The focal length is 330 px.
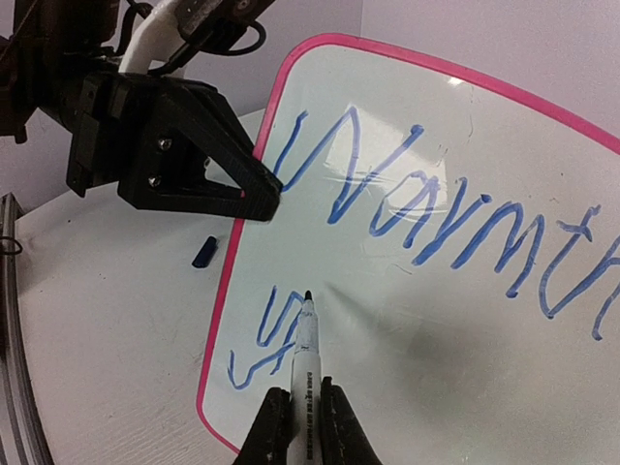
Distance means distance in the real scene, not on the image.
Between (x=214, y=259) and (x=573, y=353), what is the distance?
347 millimetres

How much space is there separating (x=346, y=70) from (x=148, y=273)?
1.050 feet

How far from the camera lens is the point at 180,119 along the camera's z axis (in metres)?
0.144

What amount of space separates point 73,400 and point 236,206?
27.9 centimetres

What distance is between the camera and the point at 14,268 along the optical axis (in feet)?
1.138

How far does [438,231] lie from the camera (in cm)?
12.8

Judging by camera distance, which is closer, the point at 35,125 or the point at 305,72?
the point at 305,72

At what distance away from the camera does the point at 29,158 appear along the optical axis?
394mm

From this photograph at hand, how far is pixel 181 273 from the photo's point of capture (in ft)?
1.178

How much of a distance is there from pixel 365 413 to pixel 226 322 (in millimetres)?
96

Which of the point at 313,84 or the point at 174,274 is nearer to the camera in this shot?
the point at 313,84

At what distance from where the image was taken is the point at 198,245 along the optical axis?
0.387 meters

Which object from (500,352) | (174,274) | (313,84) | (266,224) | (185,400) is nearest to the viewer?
(500,352)

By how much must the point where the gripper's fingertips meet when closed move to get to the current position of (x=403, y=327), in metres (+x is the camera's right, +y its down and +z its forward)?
(0.043, -0.009, 0.047)

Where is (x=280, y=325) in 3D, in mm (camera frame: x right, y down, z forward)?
(-12, 49, 173)

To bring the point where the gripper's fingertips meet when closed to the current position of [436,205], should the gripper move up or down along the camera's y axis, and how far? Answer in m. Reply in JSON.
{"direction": "up", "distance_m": 0.062}

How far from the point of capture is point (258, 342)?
0.183 meters

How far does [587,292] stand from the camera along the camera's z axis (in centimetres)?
9.9

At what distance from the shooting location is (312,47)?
0.139 metres

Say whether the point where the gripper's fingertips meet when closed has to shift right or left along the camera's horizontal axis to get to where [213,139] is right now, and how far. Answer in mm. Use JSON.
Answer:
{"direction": "left", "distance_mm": 44}

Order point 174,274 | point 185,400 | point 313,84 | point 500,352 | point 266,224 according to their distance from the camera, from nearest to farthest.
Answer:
point 500,352
point 313,84
point 266,224
point 185,400
point 174,274

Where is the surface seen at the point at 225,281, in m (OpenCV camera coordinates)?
(-0.044, 0.027, 0.186)

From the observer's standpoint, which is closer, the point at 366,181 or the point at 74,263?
the point at 366,181

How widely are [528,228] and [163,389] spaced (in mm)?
307

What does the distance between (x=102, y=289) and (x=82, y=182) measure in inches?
9.60

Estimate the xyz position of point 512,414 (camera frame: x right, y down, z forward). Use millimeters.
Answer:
(99, 85, 120)

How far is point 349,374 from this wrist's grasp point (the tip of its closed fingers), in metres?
0.070
